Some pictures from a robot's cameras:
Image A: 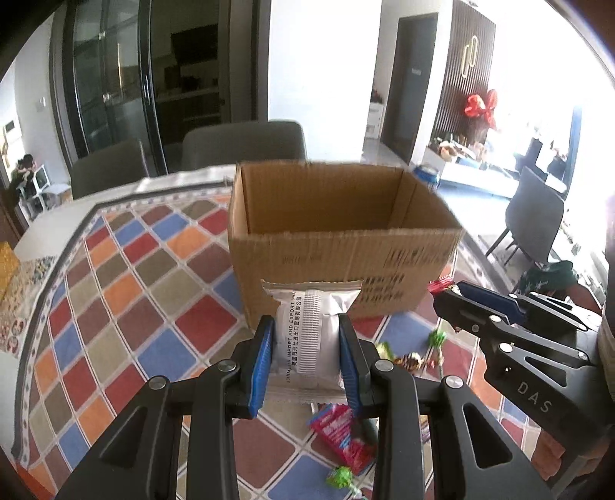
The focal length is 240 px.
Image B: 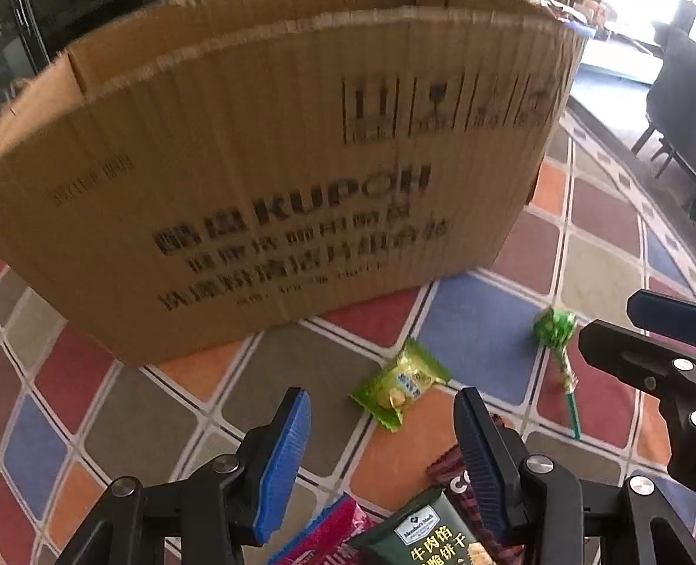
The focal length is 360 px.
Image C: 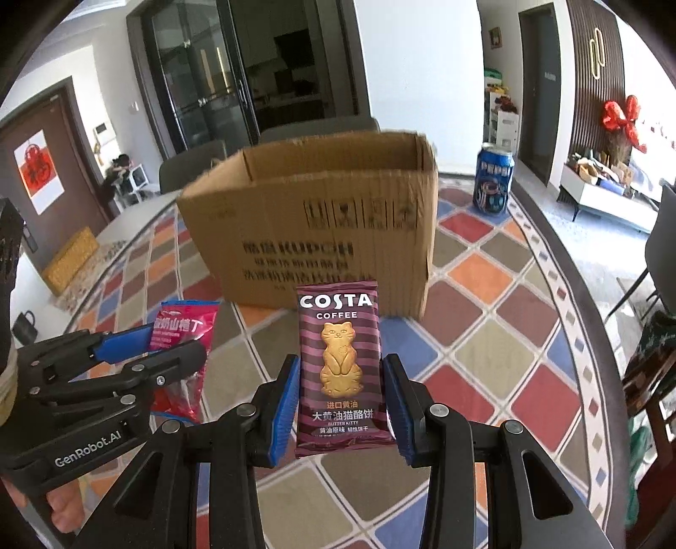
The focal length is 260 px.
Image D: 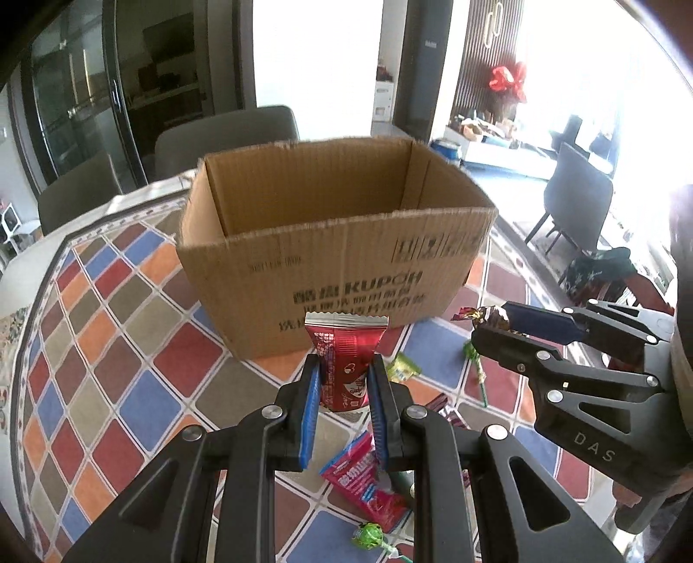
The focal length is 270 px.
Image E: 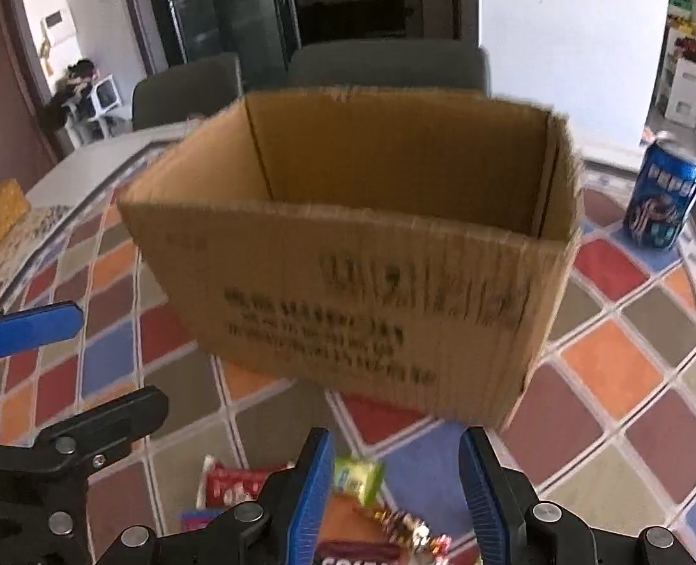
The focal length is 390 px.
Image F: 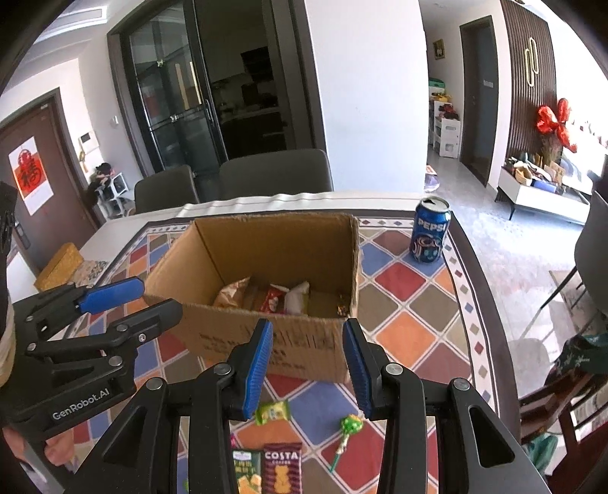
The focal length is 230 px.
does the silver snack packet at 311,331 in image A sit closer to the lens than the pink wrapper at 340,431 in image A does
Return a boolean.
true
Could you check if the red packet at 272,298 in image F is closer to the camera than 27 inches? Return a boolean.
true
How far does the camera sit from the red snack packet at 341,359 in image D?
That's 4.3 inches.
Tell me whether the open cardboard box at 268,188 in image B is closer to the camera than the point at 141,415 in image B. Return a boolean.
true
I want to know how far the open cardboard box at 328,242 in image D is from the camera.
Somewhere near 6.0 inches.
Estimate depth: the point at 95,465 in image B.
That's 6.0 inches.
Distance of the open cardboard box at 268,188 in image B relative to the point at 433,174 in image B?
I get 2.3 inches.
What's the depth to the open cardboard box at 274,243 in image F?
Maybe 12.0 inches.
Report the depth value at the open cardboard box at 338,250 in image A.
It's 7.5 inches away.
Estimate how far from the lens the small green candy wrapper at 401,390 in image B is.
It's roughly 6.2 inches from the lens.
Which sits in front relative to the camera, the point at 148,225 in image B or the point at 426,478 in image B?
Looks like the point at 148,225 in image B.
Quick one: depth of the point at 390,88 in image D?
It's 100.9 inches away.
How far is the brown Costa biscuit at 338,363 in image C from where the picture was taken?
4.4 inches.
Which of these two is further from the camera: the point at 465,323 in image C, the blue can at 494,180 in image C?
The blue can at 494,180 in image C is further away.
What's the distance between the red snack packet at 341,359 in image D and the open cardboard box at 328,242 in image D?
About 2.8 inches apart.
